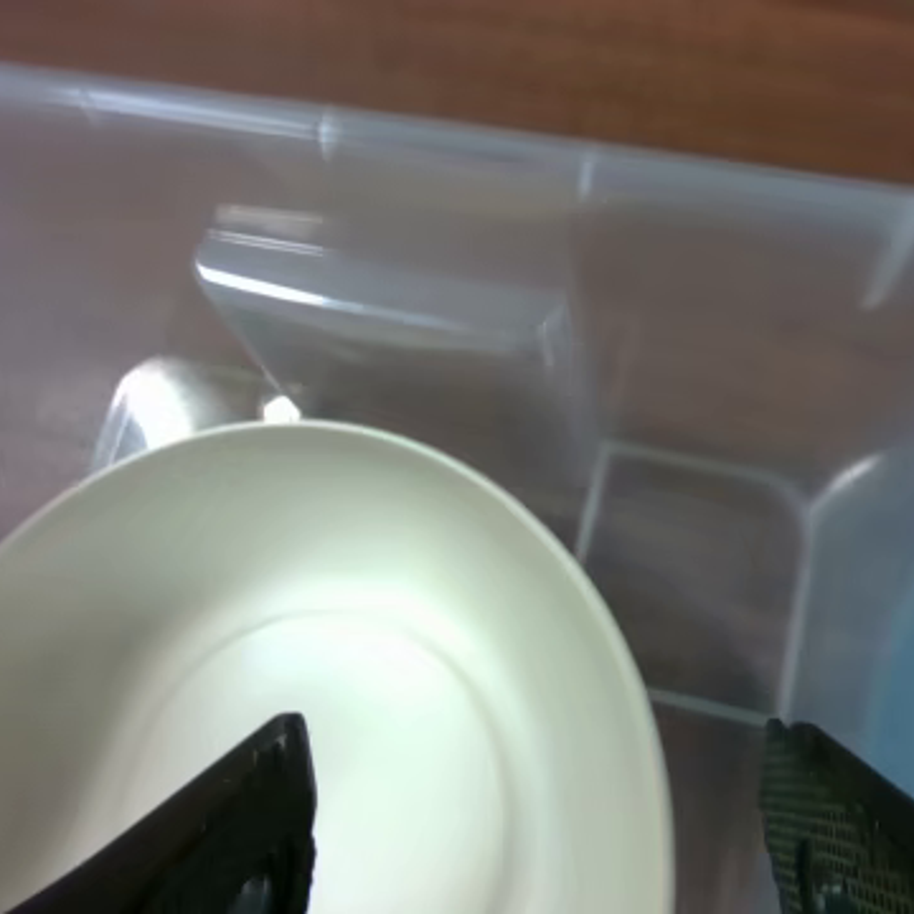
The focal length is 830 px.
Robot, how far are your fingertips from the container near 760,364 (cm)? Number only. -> 13.3
